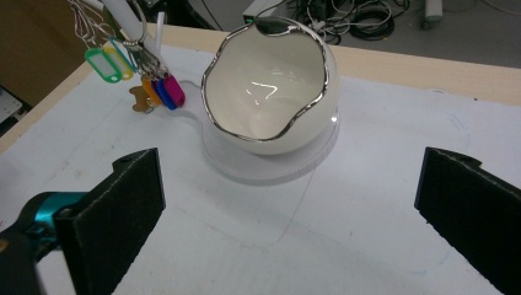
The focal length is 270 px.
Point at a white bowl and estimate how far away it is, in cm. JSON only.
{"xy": [270, 90], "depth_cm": 31.3}
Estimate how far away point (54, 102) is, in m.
0.504
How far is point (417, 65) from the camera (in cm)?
35.1
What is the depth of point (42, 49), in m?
1.471
